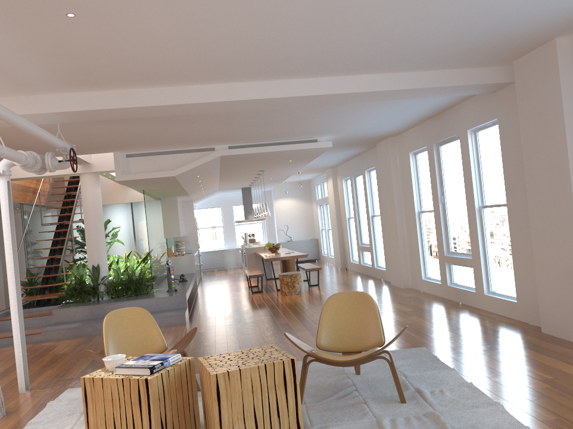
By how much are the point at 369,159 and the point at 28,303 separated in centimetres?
721

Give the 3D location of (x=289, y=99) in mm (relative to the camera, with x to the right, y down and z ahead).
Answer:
(27, -1172, 5357)

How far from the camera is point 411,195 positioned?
8.94m

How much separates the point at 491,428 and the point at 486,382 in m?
0.87

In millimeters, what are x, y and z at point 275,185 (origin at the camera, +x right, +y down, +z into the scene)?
(-337, -877, 16192)

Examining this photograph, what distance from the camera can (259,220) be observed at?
15394 millimetres

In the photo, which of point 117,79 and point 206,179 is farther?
point 206,179

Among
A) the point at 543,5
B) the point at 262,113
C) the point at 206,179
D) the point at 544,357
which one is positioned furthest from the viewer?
the point at 206,179

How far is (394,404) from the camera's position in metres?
3.79

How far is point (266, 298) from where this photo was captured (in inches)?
389

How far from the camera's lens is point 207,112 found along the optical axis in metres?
5.59

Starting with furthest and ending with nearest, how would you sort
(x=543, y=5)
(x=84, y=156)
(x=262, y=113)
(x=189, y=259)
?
1. (x=189, y=259)
2. (x=84, y=156)
3. (x=262, y=113)
4. (x=543, y=5)

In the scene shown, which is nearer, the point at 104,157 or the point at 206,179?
the point at 104,157

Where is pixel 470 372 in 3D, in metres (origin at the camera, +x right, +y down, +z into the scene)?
(1.52, 1.30, 4.35)

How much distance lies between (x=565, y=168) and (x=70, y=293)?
7784 millimetres

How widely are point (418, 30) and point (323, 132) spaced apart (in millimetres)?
4031

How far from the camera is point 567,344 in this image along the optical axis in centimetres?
487

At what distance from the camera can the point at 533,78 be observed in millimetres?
5129

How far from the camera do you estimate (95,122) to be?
5.90 meters

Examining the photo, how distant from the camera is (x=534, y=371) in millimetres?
4203

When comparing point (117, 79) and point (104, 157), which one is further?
point (104, 157)

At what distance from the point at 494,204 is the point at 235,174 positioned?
6.22m

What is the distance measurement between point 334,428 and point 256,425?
0.53 metres
